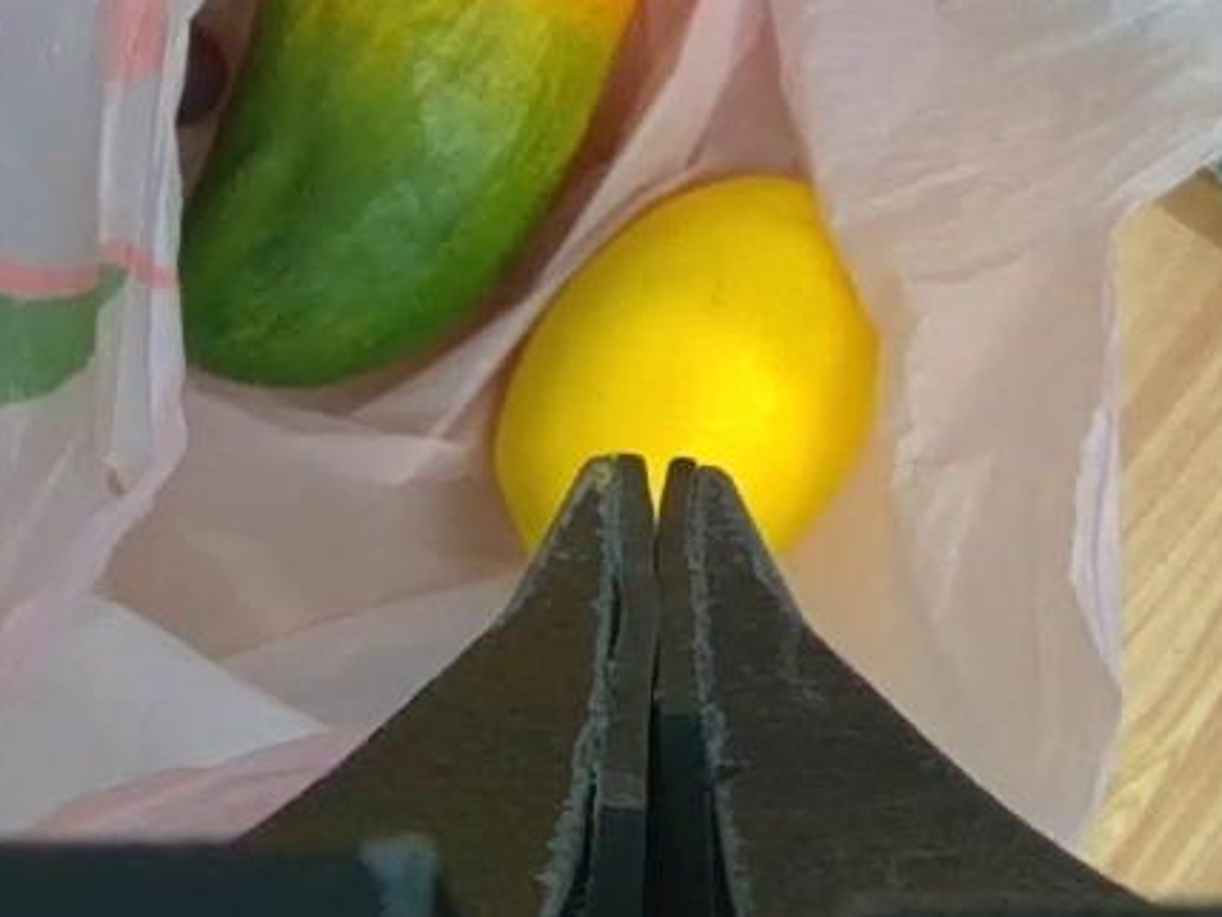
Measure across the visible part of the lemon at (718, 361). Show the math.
Real span: about 6.6 cm
Endpoints: (517, 355), (877, 367)
Span in the image = sqrt((877 - 517)^2 + (367 - 355)^2) = 360 px
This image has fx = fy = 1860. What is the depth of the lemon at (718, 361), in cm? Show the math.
Depth = focal length * real span / span in the image = 1860 * 6.6 / 360 = 34.1 cm
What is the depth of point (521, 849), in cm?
7.6
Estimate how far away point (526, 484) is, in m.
0.335
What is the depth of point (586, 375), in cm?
33.0
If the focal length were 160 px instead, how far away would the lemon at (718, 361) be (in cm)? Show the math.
Depth = focal length * real span / span in the image = 160 * 6.6 / 360 = 2.9 cm
